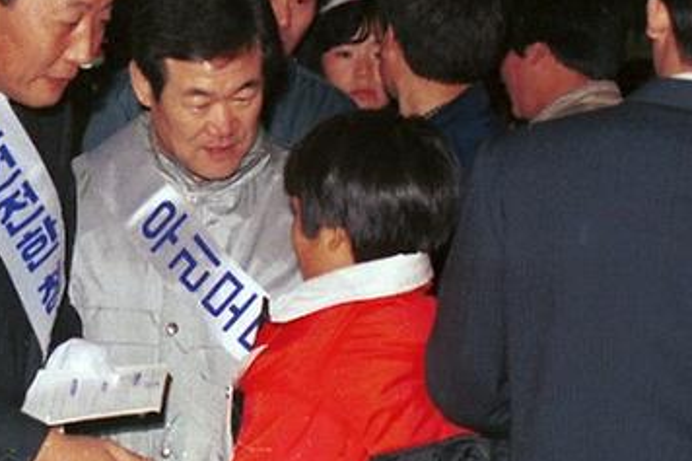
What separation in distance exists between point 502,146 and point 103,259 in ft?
3.93

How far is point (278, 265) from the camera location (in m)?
3.55

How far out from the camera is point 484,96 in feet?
14.1

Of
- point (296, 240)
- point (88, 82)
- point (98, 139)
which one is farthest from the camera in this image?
point (88, 82)

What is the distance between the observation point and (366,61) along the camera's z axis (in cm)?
525

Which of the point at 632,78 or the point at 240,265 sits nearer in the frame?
the point at 240,265

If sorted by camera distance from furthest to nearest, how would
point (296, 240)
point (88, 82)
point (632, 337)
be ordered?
point (88, 82) → point (296, 240) → point (632, 337)

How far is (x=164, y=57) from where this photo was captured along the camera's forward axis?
3.49 meters

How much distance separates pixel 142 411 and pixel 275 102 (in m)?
1.73

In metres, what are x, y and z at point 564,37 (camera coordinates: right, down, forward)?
(0.58, -0.51, 4.55)

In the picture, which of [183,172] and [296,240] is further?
[183,172]

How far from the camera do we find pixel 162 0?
352 cm

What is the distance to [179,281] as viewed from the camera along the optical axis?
3.45 meters

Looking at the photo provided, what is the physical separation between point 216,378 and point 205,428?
11cm

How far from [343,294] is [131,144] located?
3.15ft

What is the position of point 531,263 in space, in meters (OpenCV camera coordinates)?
(0.27, 0.05, 2.51)

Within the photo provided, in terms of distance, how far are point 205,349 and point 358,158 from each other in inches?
29.2

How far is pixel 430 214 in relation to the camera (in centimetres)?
292

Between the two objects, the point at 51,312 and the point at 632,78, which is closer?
the point at 51,312

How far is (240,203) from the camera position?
358cm

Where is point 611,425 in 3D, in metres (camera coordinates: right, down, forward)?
(0.38, 0.28, 2.44)

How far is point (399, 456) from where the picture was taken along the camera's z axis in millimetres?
2723

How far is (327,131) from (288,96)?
1.58 meters
